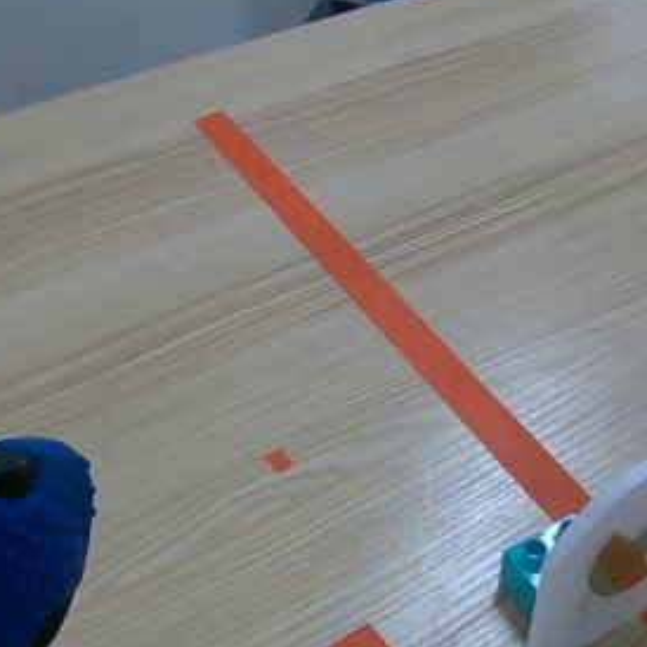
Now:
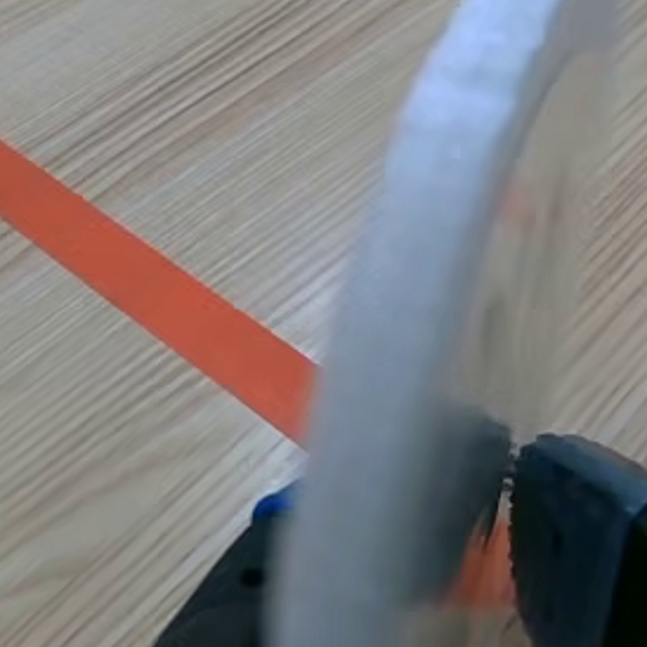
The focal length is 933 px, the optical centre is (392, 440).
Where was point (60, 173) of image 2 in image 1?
[370, 259]
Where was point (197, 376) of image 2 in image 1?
[430, 390]
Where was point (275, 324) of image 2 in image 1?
[479, 372]
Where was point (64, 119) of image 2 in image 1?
[380, 226]
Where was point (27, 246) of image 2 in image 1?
[346, 297]
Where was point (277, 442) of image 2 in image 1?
[466, 435]
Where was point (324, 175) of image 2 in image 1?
[527, 293]
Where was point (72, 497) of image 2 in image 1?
[350, 436]
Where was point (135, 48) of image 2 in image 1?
[429, 191]
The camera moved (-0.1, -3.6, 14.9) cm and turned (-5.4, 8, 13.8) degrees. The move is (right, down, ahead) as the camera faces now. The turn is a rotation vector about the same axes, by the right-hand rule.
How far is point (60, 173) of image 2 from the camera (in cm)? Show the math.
Same point in image 1: (370, 259)
Lens distortion: small
With the camera's turn undone = (370, 259) rotated by (5.4, -8, -13.8) degrees = (182, 190)
Shift in x = 182 - 60 = 122 px
Pixels from centre = 182 - 392 = -210 px
Depth = (focal length * move right - pixels from centre * move ahead) / shift = (933 * (-0.1) - (-210) * 14.9) / 122 = (-93.3 - (-3129)) / 122 = 3035.7 / 122 = 24.9 cm
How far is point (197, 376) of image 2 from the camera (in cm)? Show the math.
Same point in image 1: (430, 390)
Lens distortion: small
With the camera's turn undone = (430, 390) rotated by (5.4, -8, -13.8) degrees = (276, 309)
Shift in x = 276 - 197 = 79 px
Pixels from centre = 276 - 392 = -116 px
Depth = (focal length * move right - pixels from centre * move ahead) / shift = (933 * (-0.1) - (-116) * 14.9) / 79 = (-93.3 - (-1728.4)) / 79 = 1635.1 / 79 = 20.7 cm
